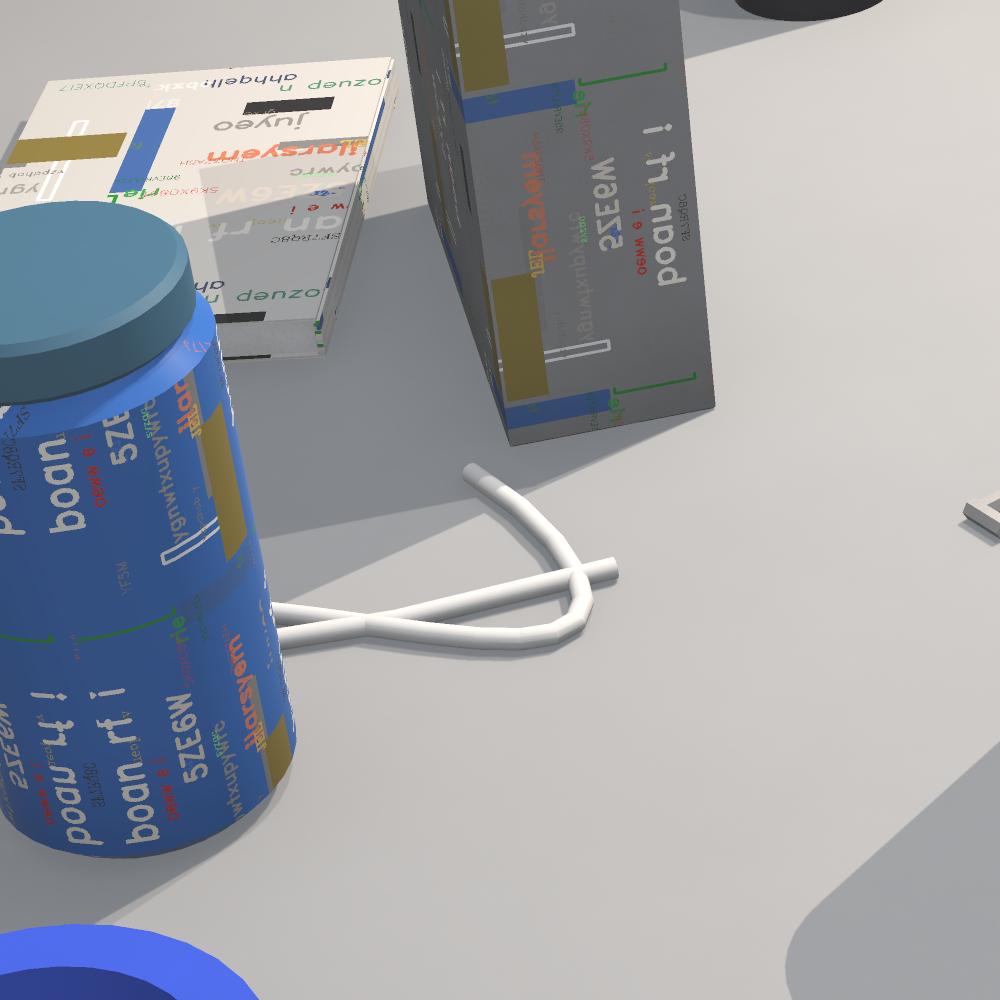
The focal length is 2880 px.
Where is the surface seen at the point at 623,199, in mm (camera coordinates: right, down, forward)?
(33, -81, 779)

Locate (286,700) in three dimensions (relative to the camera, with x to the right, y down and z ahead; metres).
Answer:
(-0.051, 0.048, 0.693)

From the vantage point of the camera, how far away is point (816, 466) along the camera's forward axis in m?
0.788

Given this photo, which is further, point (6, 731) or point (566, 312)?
point (566, 312)

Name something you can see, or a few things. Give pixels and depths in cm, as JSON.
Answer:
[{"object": "book", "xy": [228, 180], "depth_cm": 94.8}]

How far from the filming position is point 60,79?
1.067 metres

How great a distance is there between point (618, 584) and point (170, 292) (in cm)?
18.1

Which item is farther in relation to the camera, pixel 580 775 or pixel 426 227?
pixel 426 227

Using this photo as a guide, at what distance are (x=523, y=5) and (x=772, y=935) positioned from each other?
25.6 centimetres

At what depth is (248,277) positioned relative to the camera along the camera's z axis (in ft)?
2.918

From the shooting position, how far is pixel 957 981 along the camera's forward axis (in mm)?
614

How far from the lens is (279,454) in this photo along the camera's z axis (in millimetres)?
827

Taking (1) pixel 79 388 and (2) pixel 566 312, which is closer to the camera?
(1) pixel 79 388

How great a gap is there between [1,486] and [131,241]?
63 mm

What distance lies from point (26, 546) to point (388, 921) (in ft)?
0.388

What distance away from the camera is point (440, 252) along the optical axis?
918mm

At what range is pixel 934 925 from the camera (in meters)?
0.630

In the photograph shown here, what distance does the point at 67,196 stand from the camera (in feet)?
3.124
